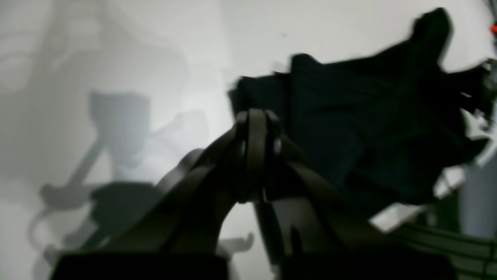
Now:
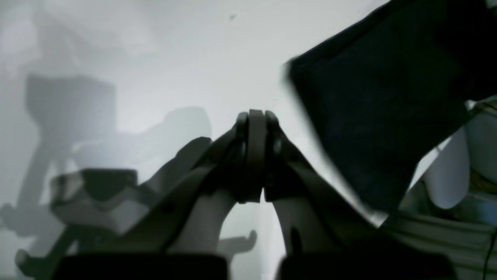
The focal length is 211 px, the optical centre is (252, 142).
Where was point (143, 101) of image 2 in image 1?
[212, 89]
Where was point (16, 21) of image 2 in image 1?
[146, 30]
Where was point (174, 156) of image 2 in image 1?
[226, 130]
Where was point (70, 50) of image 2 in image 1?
[173, 51]
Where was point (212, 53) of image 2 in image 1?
[263, 62]
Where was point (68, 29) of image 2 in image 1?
[174, 38]
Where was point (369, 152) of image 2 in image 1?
[386, 159]
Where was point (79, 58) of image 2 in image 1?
[177, 57]
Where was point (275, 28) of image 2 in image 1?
[313, 48]
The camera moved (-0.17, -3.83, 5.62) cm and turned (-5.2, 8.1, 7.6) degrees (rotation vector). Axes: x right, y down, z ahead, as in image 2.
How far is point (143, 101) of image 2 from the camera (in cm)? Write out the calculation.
In image 1: (212, 89)
Lens distortion: small
Corrected for the turn = (212, 89) rotated by (5.2, -8.1, -7.6) degrees = (170, 74)
Disparity in x = 170 - 143 = 27 px
Pixels from centre = 170 - 252 = -82 px
Depth = (focal length * move right - pixels from centre * move ahead) / disparity = (211 * (-0.17) - (-82) * 5.62) / 27 = (-35.87 - (-460.84)) / 27 = 424.97 / 27 = 15.7 cm
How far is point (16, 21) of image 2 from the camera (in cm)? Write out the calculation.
In image 1: (146, 30)
Lens distortion: too large to triangulate
Depth by eye ~ 13.1 cm
